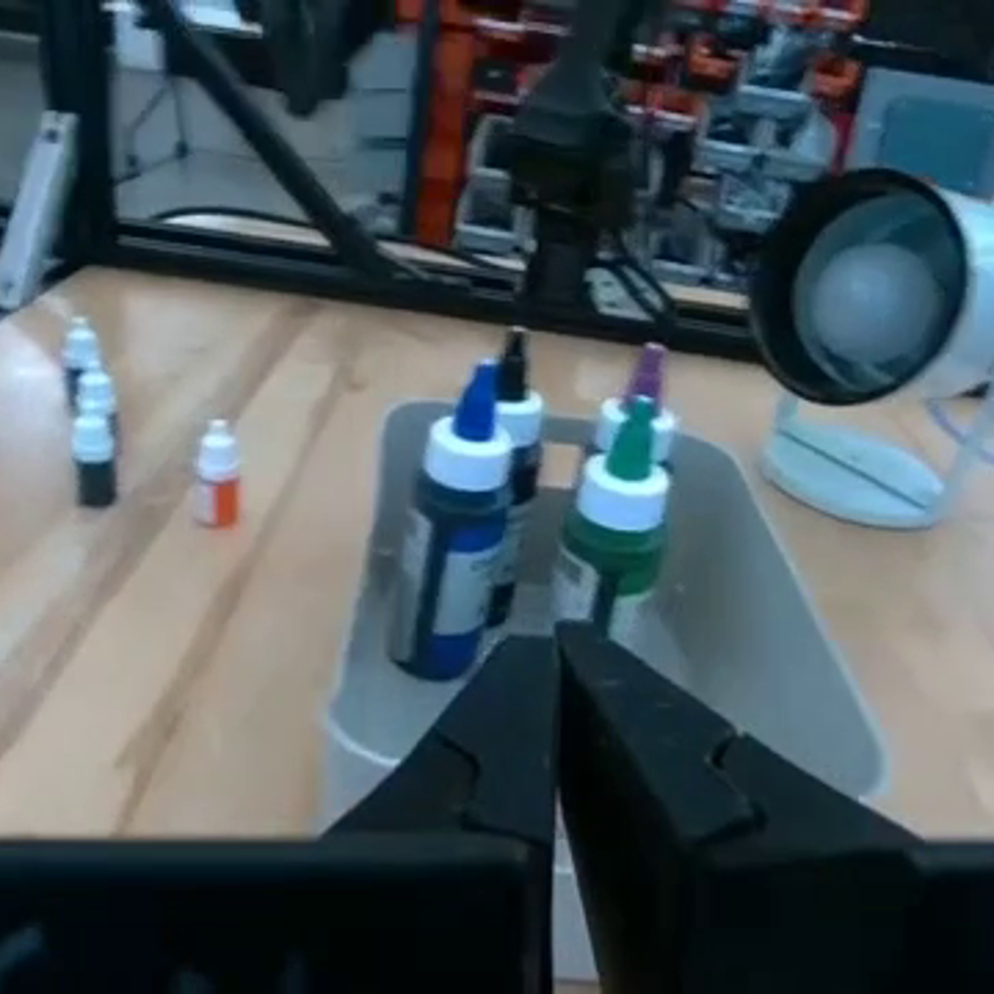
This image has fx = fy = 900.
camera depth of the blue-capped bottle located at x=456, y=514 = 29.6 centimeters
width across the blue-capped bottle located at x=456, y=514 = 3.3 centimeters
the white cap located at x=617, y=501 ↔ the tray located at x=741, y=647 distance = 7.5 centimeters
